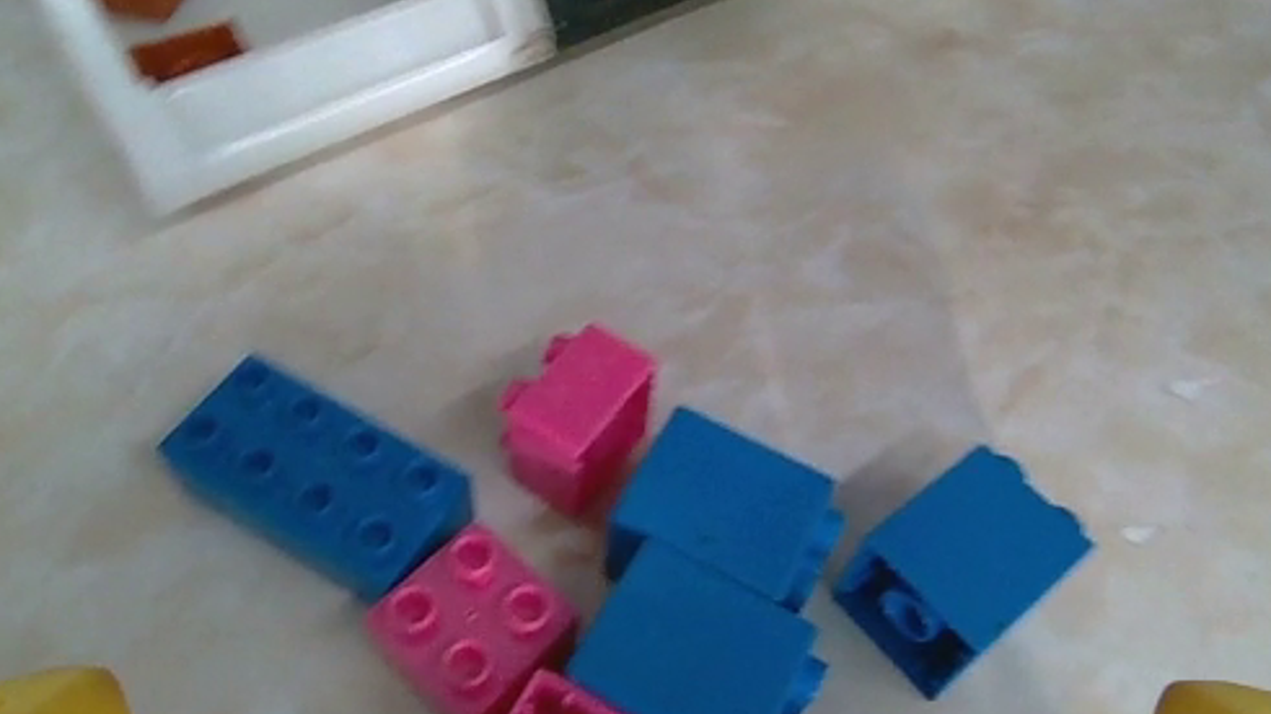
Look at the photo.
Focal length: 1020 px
- Counting sideways only, which of the blue block near (317, 477) or the long blue lego near (689, 653) sits farther from the right side of the frame?
- the blue block
- Turn the image a quarter turn anticlockwise: which of the blue block near (317, 477) or the long blue lego near (689, 653) is then nearer the right-hand edge?
- the long blue lego
- If a robot asked for the item further left, in the camera's view, chose wrongly, which did it take, the long blue lego near (689, 653) or the blue block near (317, 477)?
- the long blue lego
- In a top-to-bottom list of what's in the photo, would the blue block near (317, 477) be placed ahead of the long blue lego near (689, 653)?
- yes
